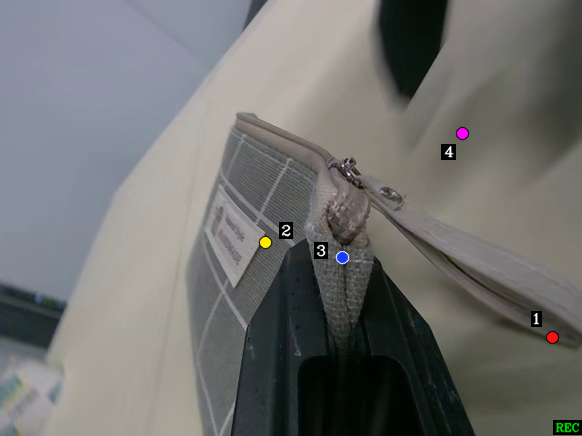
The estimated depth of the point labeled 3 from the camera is 7 centimetres.
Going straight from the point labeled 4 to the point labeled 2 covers 9 centimetres.
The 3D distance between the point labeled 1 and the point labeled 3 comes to 5 centimetres.
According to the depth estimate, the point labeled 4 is 14 centimetres from the camera.
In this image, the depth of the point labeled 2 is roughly 13 centimetres.
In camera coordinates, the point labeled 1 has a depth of 8 centimetres.
